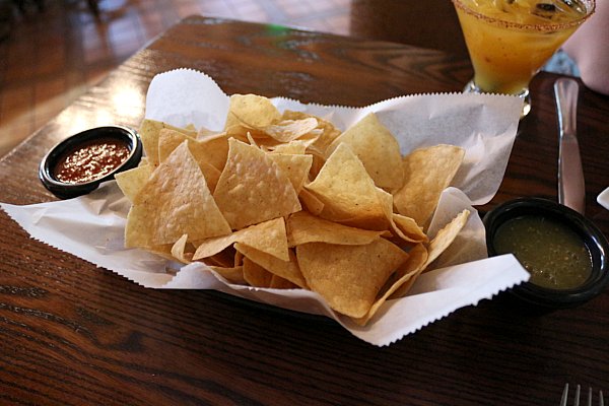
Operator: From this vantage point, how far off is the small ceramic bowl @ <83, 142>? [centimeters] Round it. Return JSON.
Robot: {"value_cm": 51}
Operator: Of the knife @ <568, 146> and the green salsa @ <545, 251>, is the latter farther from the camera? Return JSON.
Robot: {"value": false}
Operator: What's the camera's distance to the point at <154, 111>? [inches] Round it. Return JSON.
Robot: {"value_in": 21}
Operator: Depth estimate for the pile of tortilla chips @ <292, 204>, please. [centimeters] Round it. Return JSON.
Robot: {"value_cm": 43}
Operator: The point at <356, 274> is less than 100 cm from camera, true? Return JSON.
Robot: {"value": true}
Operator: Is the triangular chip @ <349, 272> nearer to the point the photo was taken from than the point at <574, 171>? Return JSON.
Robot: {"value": true}
